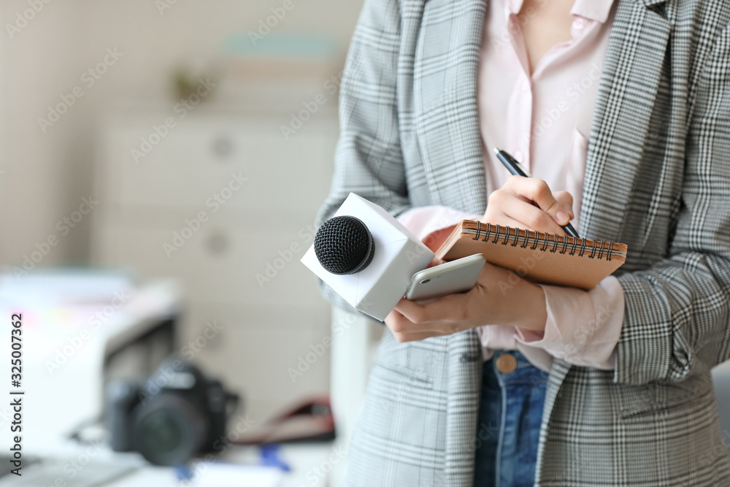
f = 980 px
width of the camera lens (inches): 4
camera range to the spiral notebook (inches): 27
